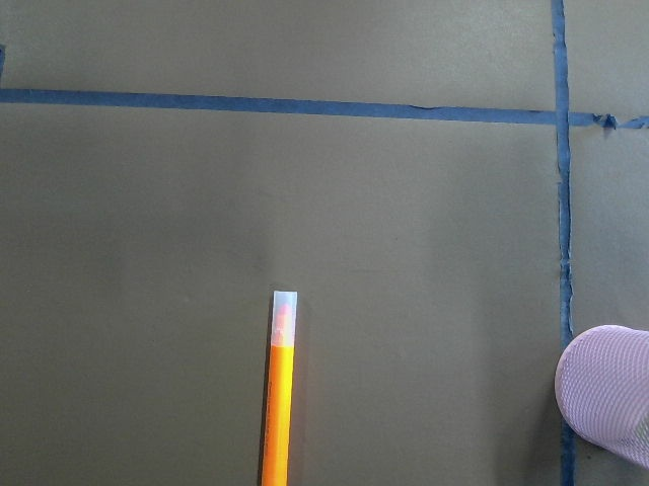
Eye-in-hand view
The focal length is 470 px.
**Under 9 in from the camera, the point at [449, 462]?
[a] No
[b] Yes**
a

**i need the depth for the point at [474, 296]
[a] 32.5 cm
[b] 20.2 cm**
a

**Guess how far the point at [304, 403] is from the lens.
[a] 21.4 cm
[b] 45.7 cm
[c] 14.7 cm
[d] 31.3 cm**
d

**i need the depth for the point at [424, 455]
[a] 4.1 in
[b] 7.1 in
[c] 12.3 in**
c

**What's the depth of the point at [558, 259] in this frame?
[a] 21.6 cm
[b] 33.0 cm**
b

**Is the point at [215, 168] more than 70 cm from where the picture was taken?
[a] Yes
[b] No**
b

